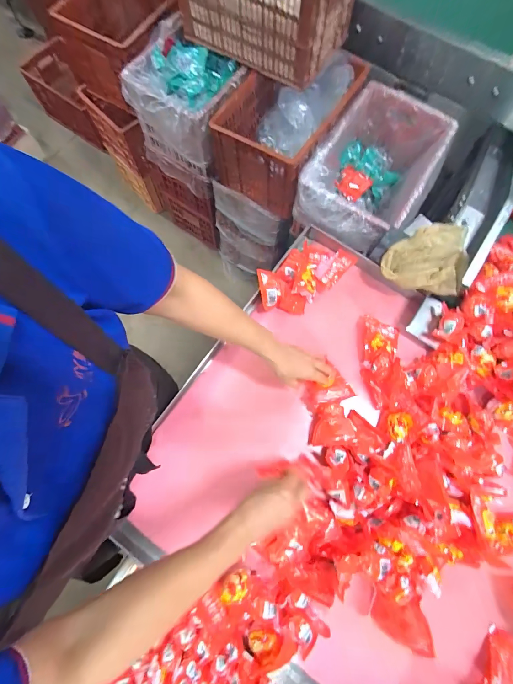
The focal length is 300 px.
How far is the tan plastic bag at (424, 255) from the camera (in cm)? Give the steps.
Edges: (380, 262), (467, 262)
Real size: about 19.8 cm
Size in the image = 467 - 380 = 87 px
Depth = focal length * real size / size in the image = 300 * 19.8 / 87 = 68.3 cm
